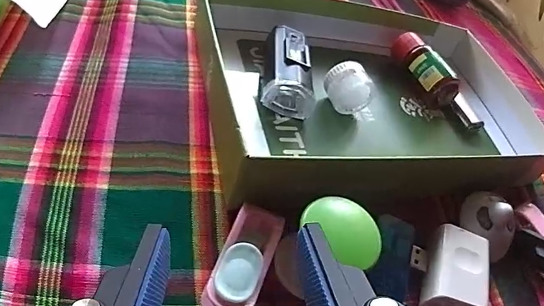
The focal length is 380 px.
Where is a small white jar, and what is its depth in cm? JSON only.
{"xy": [348, 88], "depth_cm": 20.9}
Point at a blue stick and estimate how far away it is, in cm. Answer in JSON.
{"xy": [394, 261], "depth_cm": 14.7}
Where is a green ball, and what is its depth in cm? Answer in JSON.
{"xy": [346, 231], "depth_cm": 13.3}
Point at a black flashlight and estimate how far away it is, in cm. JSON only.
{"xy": [288, 73], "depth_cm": 20.2}
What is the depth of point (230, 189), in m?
0.158
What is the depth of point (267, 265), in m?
0.131
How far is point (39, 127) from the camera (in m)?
0.175
